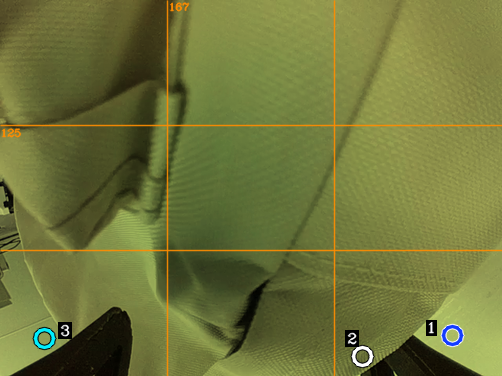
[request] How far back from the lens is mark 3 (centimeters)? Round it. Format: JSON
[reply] {"estimate_cm": 140}
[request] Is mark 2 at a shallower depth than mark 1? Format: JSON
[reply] {"estimate": true}
